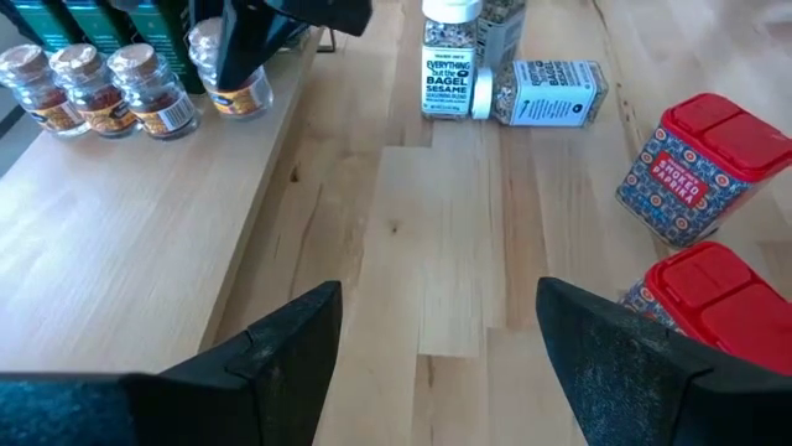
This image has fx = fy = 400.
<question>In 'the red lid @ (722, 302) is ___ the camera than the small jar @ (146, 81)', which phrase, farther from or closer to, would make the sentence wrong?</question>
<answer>farther from</answer>
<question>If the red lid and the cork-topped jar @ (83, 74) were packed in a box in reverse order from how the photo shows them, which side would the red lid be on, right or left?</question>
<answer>left</answer>
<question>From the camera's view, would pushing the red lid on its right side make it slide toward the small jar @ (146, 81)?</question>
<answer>yes</answer>
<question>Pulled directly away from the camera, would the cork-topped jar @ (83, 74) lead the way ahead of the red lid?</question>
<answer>yes</answer>
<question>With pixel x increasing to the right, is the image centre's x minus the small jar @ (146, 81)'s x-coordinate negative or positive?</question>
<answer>positive</answer>
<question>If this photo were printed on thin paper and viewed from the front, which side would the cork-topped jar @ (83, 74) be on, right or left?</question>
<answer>left</answer>
